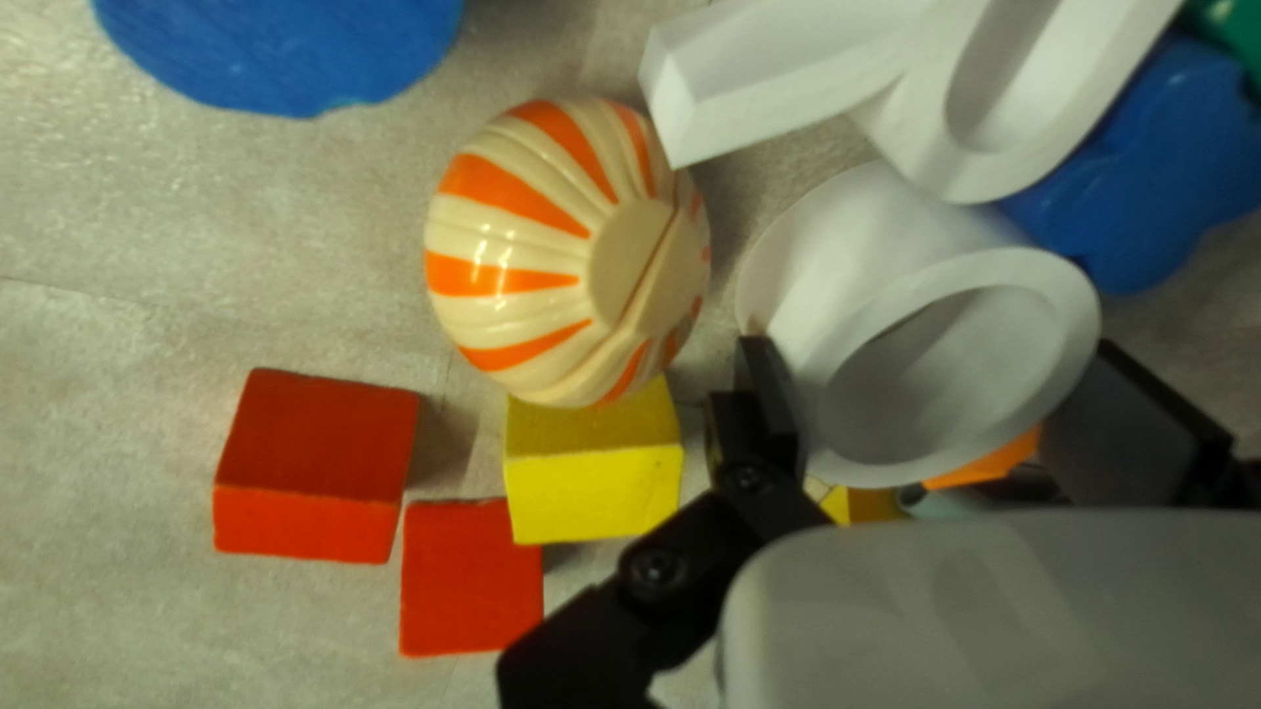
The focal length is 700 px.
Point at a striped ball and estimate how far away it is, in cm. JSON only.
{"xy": [527, 263], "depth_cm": 10.8}
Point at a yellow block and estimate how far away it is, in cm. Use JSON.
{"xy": [591, 486], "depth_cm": 16.0}
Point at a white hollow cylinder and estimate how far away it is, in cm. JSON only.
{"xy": [855, 283], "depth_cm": 12.7}
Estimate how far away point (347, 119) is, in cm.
13.4
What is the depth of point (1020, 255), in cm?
12.0
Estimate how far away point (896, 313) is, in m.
0.12
